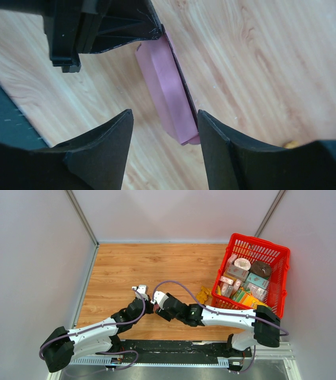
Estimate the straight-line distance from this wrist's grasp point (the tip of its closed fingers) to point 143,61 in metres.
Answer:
0.097

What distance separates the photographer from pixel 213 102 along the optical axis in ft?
0.939

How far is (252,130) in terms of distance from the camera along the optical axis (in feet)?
1.006

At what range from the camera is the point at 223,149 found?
0.263 feet

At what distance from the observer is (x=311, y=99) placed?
340mm

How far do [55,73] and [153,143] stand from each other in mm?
170

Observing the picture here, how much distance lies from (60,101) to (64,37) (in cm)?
17.4

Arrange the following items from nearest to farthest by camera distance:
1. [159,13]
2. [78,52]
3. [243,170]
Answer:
[243,170], [78,52], [159,13]

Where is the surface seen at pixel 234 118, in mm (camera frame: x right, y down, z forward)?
(120, 43, 297)

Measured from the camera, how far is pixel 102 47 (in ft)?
0.438

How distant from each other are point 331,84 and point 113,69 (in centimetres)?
43.6

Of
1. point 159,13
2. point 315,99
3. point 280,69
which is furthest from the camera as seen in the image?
point 315,99

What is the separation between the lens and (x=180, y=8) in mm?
270

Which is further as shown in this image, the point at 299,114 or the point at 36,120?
the point at 299,114

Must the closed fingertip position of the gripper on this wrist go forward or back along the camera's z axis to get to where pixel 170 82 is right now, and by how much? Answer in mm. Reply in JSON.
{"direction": "forward", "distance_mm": 30}

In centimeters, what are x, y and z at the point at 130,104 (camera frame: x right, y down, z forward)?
(-5.4, 1.6, 25.3)

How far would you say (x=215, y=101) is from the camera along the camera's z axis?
0.287m

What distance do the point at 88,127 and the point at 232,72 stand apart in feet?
0.805

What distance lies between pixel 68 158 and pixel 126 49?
0.219 metres

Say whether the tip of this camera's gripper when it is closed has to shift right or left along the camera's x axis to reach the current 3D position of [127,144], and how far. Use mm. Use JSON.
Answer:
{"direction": "left", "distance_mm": 22}

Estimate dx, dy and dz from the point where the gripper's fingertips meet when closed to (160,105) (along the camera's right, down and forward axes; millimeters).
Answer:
(-2, -3, 68)

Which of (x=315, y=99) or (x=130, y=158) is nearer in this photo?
(x=130, y=158)

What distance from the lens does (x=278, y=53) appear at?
0.318 metres

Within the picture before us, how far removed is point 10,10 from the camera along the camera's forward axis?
7.6 centimetres

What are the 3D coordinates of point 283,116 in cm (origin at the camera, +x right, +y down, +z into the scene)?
(22.5, 4.4, 32.3)

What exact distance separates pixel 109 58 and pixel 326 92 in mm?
431

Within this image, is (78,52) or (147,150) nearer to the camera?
(78,52)
